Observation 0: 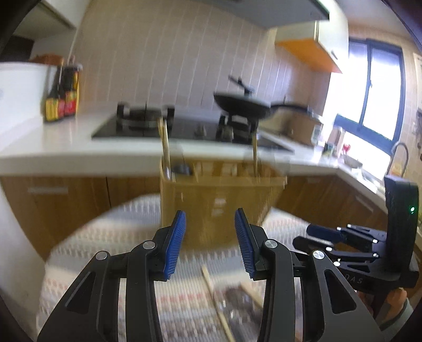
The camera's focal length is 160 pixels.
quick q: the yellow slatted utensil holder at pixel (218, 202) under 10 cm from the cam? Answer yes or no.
no
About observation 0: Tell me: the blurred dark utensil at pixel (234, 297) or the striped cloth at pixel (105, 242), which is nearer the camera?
the blurred dark utensil
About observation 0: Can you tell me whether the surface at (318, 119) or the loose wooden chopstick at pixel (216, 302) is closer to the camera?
the loose wooden chopstick at pixel (216, 302)
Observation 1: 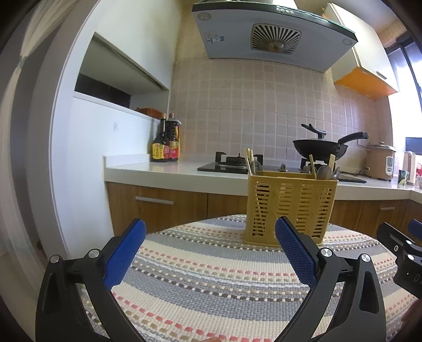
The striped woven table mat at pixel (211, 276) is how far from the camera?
21.9 cm
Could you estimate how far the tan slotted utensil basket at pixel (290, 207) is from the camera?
27.3 cm
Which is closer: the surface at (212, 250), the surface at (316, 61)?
the surface at (212, 250)
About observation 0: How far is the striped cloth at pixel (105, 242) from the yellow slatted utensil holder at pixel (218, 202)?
21.0 cm
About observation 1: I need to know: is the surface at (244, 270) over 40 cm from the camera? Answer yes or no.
no
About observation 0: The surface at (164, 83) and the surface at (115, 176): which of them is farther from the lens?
the surface at (164, 83)
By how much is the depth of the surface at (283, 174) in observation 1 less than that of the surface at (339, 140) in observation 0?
61.8 cm
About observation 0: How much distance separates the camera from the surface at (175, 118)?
71.1 cm
